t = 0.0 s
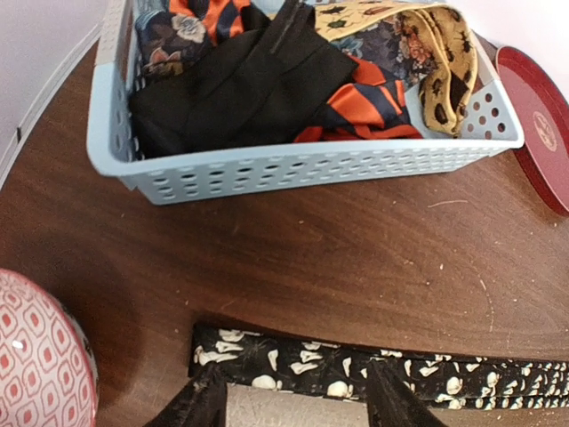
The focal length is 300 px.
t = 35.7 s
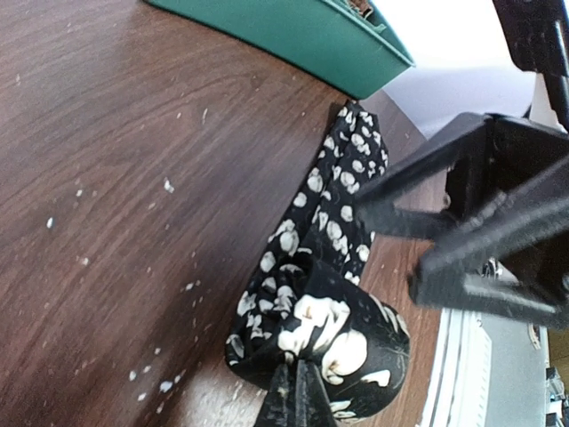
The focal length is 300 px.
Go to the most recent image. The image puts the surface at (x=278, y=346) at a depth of 8.9 centimeters.
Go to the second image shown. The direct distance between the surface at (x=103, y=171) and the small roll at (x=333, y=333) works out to 13.4 centimeters.
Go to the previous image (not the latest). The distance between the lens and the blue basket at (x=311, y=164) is 16.2 centimeters.
